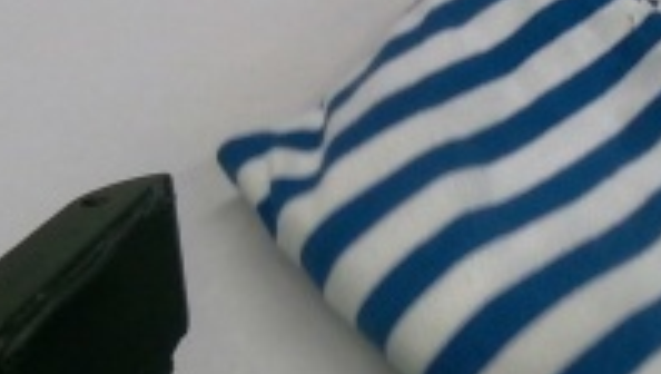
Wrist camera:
**From the camera, how far is the spot at 602,222?**
~15.7 cm.

**Between the spot at 515,218 and the spot at 225,198, which is at greater depth?**
The spot at 225,198.

**What is the distance between the camera and the spot at 288,225?**
~16.5 cm.

